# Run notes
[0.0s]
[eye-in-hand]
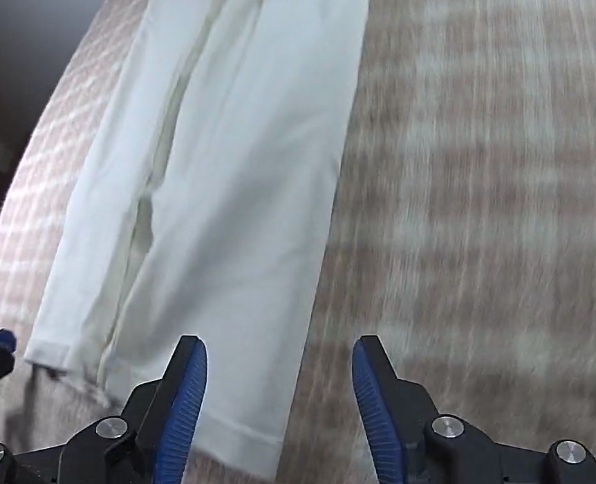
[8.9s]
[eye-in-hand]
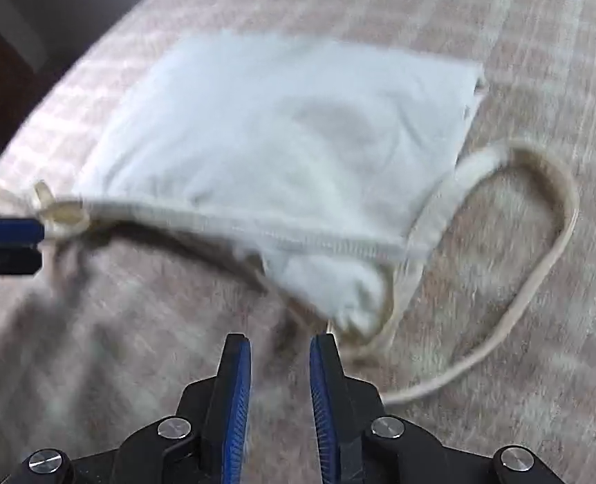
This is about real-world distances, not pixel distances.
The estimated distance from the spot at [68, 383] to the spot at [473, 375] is 194 mm.
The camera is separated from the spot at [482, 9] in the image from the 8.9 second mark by 234 mm.
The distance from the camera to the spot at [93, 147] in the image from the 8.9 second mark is 290 mm.
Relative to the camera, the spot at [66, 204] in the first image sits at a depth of 293 mm.
